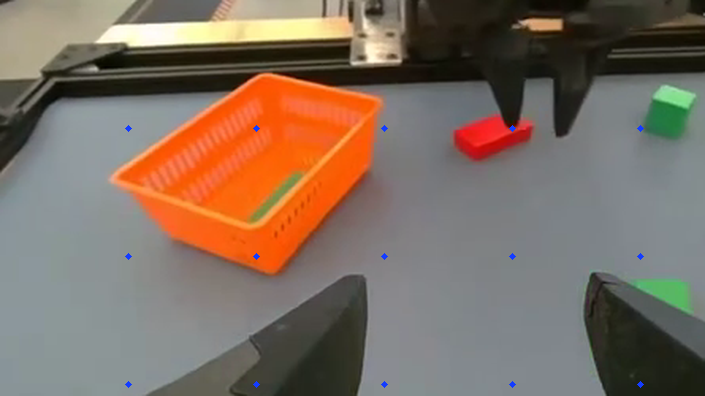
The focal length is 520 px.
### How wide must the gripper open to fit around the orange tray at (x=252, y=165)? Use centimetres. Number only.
15.2

